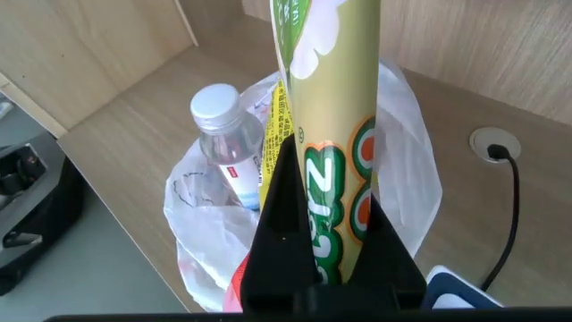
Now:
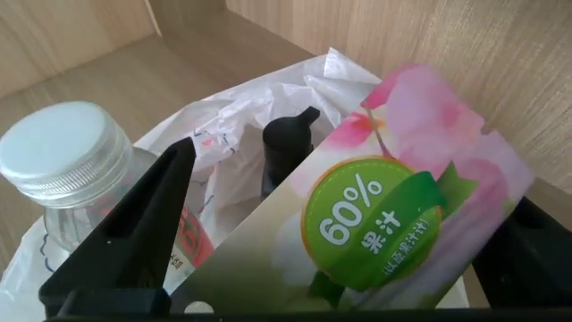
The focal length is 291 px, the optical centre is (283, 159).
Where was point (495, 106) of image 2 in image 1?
[469, 57]
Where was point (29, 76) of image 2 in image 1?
[108, 93]
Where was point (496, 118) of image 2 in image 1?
[472, 66]
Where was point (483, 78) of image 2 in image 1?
[455, 37]
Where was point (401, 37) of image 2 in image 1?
[389, 15]
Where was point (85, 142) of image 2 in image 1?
[224, 102]
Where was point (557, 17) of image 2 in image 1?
out of view
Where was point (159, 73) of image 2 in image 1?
[204, 75]
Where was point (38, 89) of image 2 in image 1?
[118, 102]
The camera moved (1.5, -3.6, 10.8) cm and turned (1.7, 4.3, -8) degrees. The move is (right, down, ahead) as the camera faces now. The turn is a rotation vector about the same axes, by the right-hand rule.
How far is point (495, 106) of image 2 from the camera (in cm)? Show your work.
In image 1: (469, 57)
Lens distortion: small
With the camera's turn undone = (469, 57) rotated by (-1.7, -4.3, 8) degrees = (449, 95)
Disparity in x = 449 − 495 = -46 px
Pixels from centre = 449 − 283 = 166 px
Depth = (focal length × move right − pixels from centre × move ahead) ÷ disparity = (291 × 1.5 − 166 × 10.8) ÷ (-46) = (436.5 − 1792.8) ÷ (-46) = -1356.3 ÷ (-46) = 29.5 cm
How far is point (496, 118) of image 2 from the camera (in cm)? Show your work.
In image 1: (472, 66)
Lens distortion: small
With the camera's turn undone = (472, 66) rotated by (-1.7, -4.3, 8) degrees = (451, 104)
Disparity in x = 451 − 496 = -45 px
Pixels from centre = 451 − 283 = 168 px
Depth = (focal length × move right − pixels from centre × move ahead) ÷ disparity = (291 × 1.5 − 168 × 10.8) ÷ (-45) = (436.5 − 1814.4) ÷ (-45) = -1377.9 ÷ (-45) = 30.6 cm
